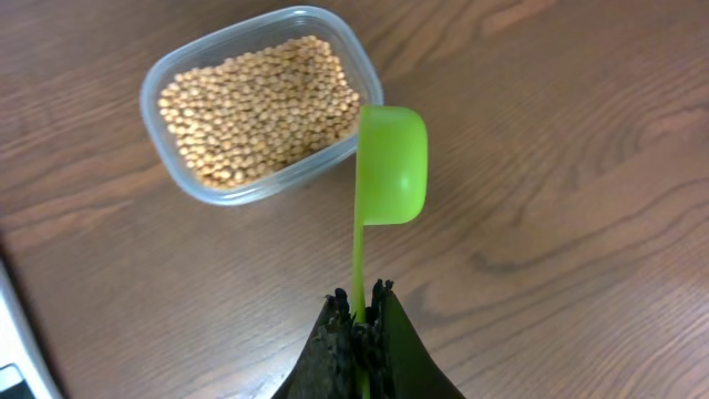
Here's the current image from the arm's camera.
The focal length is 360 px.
Camera distance of the spot at pixel (493, 163)? Reply in plain English.
Answer: Around 34.5 centimeters.
What's the depth to the spot at pixel (346, 195)? Reply in plain English.
Answer: The depth is 32.3 centimeters.
How much distance separates the camera from the spot at pixel (143, 32)? Reply in plain English.
Answer: I'd say 32.0 centimeters.
Camera-to-spot at pixel (153, 216) range? Reply in plain English.
Answer: Estimated at 29.8 centimeters.
Depth of the spot at pixel (214, 261) from the viewer? Reply in plain English.
Answer: Roughly 30.0 centimeters.
